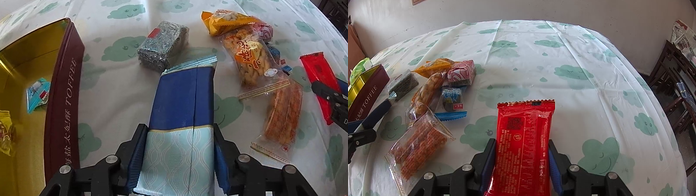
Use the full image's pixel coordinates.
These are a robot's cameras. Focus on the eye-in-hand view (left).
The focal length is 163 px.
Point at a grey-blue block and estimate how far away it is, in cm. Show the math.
Location: (163, 45)
Edge pixels: (148, 34), (177, 55)
Size in the image = √((177 - 148)² + (55 - 34)²) = 36 px
True size ≈ 4.0 cm
Depth = focal length · true size / size in the image = 163 · 4.0 / 36 = 18.1 cm
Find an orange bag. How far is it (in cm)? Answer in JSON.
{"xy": [227, 20], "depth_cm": 17.5}
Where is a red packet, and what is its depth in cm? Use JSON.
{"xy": [313, 70], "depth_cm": 17.1}
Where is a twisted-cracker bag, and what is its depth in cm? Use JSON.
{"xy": [255, 62], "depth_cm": 15.6}
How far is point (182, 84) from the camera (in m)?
0.122
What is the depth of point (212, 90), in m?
0.115
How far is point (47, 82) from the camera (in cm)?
13.6
